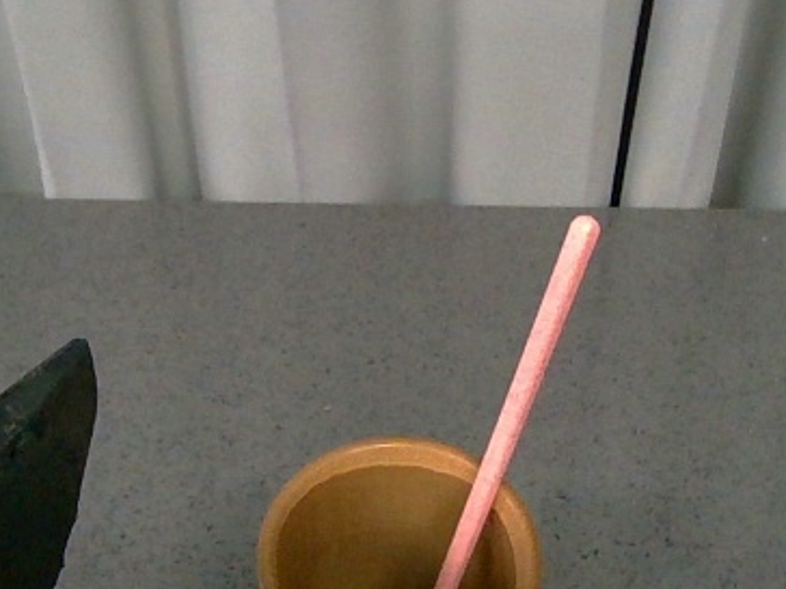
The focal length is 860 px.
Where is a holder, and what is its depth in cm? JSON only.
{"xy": [400, 562], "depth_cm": 30.2}
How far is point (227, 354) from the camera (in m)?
0.52
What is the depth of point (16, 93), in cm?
64.7
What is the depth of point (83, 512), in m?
0.41
